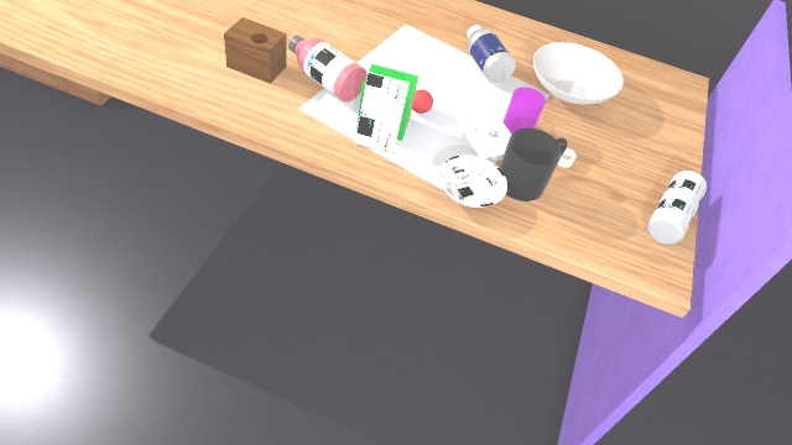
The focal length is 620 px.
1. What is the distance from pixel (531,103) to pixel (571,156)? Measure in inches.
roughly 4.5 in
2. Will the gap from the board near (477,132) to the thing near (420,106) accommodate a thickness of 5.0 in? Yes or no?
no
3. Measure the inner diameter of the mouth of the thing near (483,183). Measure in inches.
roughly 3.9 in
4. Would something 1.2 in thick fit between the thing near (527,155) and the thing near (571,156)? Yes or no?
no
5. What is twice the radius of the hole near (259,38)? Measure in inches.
roughly 1.1 in
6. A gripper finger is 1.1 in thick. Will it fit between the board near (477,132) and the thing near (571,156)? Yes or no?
yes
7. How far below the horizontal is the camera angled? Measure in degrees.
roughly 50°
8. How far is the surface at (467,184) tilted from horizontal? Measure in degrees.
roughly 2°
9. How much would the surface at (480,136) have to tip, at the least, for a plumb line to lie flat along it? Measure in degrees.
roughly 90°
